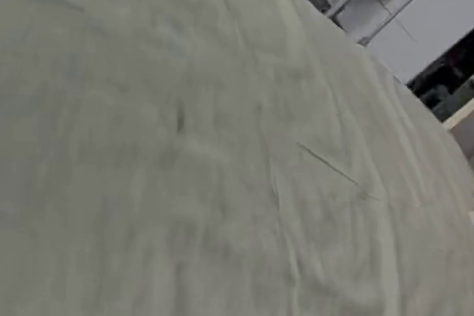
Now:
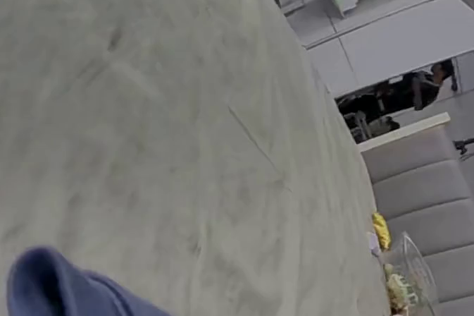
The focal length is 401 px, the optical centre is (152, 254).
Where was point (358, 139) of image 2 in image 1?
[443, 116]
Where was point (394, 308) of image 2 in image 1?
out of view
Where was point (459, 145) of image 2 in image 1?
out of view
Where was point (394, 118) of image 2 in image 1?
out of view
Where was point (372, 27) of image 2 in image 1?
out of view
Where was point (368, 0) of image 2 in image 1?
out of view
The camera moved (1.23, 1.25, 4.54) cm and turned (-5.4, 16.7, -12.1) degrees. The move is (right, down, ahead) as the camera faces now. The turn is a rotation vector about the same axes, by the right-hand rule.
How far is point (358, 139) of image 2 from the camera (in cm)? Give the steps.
Match in image 1: (443, 116)
Lens distortion: too large to triangulate
Estimated depth ≈ 348.2 cm
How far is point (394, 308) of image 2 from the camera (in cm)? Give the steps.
Match in image 1: out of view, so can't triangulate
Estimated depth ≈ 95.6 cm
